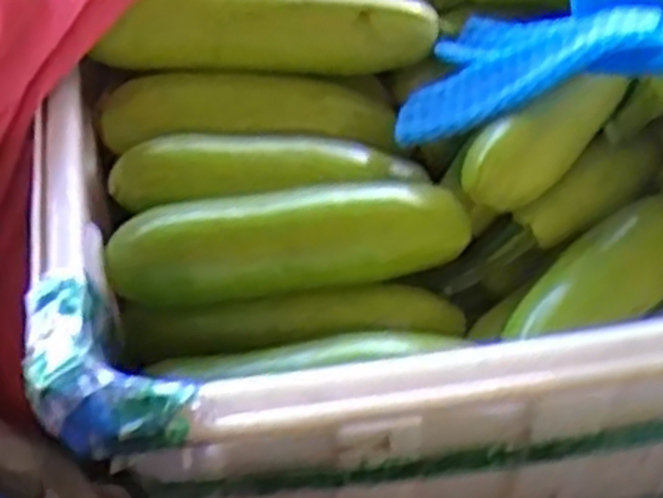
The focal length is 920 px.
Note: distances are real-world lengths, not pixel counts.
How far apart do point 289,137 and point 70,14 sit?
163 millimetres

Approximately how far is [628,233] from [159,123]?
0.315 m

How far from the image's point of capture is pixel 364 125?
2.139 feet

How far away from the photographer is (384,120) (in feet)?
2.202

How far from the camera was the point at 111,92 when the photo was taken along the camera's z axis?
1.992 feet

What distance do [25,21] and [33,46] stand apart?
0.015m

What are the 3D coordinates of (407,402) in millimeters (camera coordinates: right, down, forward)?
(37, 76, 459)

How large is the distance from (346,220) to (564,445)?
18.9 centimetres

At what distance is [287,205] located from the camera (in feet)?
1.873

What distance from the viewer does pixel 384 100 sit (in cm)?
68.6

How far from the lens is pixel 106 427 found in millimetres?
436

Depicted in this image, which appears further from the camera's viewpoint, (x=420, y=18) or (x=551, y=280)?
(x=420, y=18)

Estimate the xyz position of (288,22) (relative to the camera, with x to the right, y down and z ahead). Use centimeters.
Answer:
(-3.0, -15.6, 62.8)

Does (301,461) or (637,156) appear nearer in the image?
(301,461)

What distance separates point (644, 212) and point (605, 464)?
0.538 ft

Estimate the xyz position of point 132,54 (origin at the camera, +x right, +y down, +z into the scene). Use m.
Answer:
(-0.132, -0.130, 0.606)

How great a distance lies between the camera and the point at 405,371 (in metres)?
0.457

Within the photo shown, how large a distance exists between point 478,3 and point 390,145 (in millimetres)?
137

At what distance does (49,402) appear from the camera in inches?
17.20

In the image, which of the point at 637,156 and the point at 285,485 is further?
the point at 637,156

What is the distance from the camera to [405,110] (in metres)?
0.626
